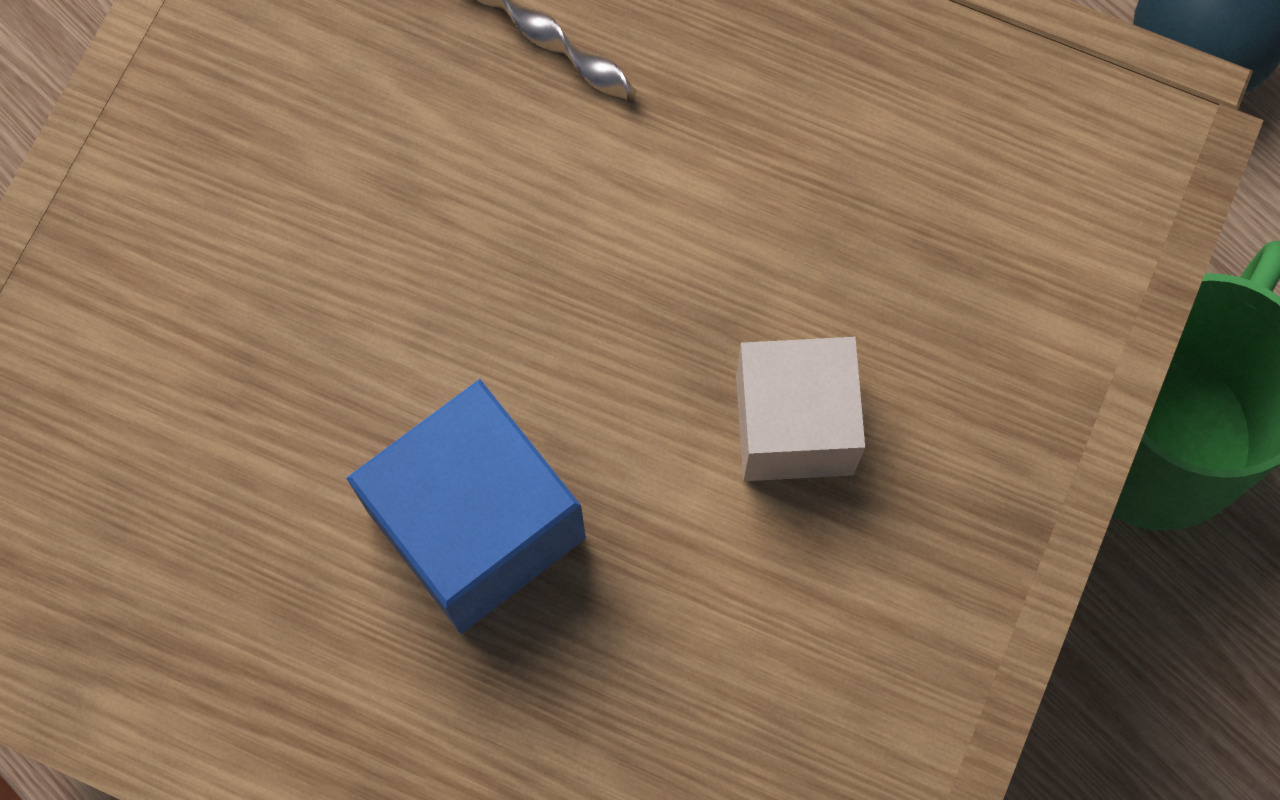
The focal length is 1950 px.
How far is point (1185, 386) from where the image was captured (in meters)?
0.833

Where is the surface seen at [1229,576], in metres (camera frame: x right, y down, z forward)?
(0.247, 0.074, 0.814)

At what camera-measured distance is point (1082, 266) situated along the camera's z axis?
21.69 inches

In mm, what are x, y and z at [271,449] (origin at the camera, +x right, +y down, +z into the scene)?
(-102, 14, 537)

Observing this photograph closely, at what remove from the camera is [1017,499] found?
532mm

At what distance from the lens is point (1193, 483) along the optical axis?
0.744 meters

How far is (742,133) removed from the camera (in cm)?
56.3

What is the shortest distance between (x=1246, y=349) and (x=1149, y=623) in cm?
12.0

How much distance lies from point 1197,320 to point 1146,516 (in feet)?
0.273

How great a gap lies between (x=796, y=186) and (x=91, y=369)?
0.206 meters

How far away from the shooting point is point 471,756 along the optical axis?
0.513 m

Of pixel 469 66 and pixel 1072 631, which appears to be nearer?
pixel 469 66

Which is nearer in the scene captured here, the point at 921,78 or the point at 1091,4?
the point at 921,78

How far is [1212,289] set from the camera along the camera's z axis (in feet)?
2.498

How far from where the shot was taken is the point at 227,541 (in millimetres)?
530

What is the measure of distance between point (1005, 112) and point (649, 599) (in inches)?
6.94

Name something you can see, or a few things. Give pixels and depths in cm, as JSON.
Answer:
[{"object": "block", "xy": [470, 505], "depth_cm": 48.9}]

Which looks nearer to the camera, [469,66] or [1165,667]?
[469,66]
